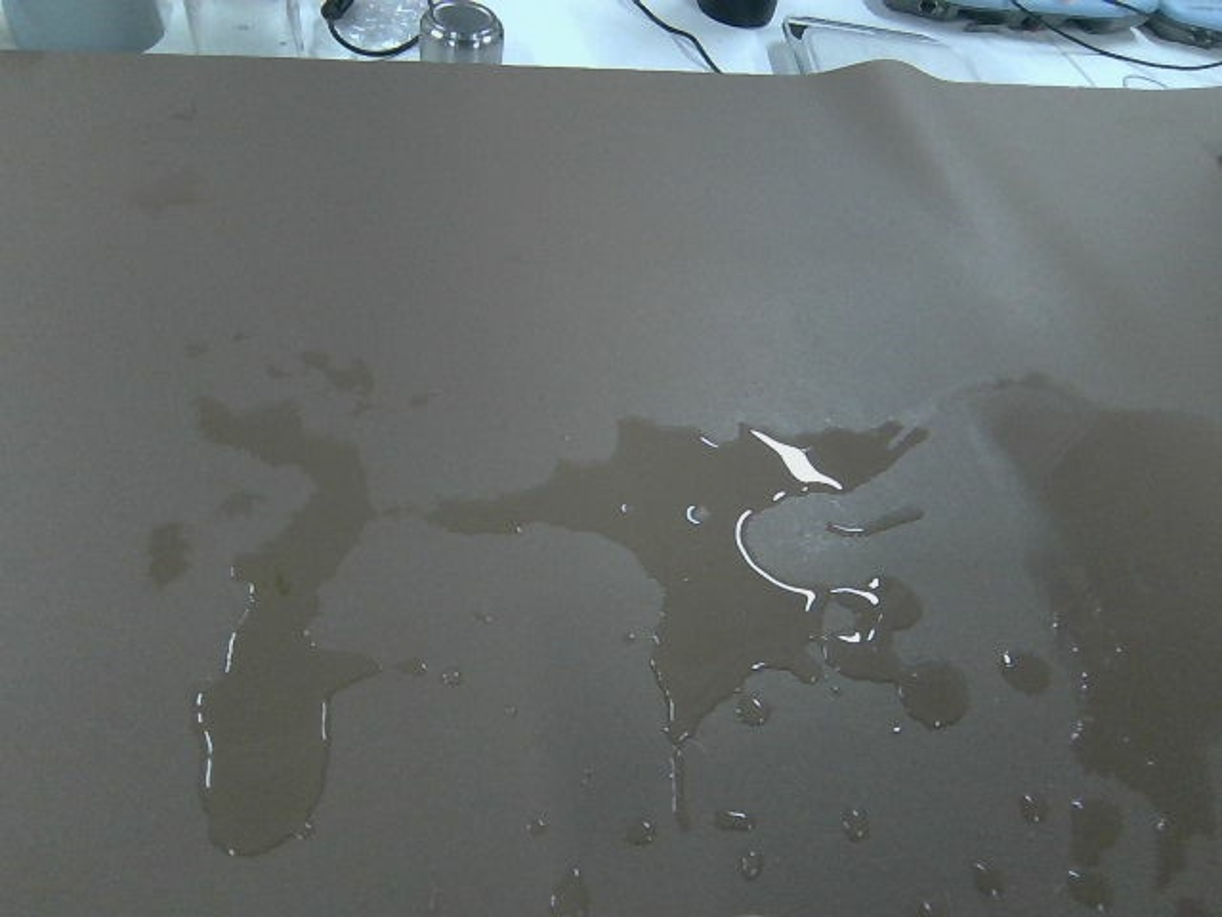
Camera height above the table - 25.5 cm
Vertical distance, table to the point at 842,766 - 0.0 cm
